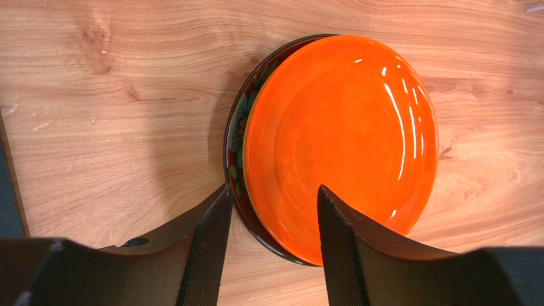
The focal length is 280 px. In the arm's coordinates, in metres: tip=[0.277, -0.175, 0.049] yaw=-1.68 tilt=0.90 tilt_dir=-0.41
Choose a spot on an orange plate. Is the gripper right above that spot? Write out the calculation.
Orange plate: at (341, 131)
Going straight down, the gripper lands at: (266, 187)
Offset right in the picture ≈ 0.060 m
Offset up in the picture ≈ 0.035 m
Picture right, in the arm's axes = (cos(yaw), sin(yaw)) = (cos(-1.68), sin(-1.68)) = (-0.109, -0.994)
Picture up, in the arm's axes = (-sin(yaw), cos(yaw)) = (0.994, -0.109)
Move = offset right * picture right + offset up * picture up = 0.060 * (-0.109, -0.994) + 0.035 * (0.994, -0.109) = (0.028, -0.063) m
New position = tip + move = (0.277, -0.175) + (0.028, -0.063) = (0.305, -0.238) m
Length of the move = sqrt(0.028^2 + (-0.063)^2) = 0.069 m
Lined up (within 0.02 m)? 0.069 >= 0.02, so no
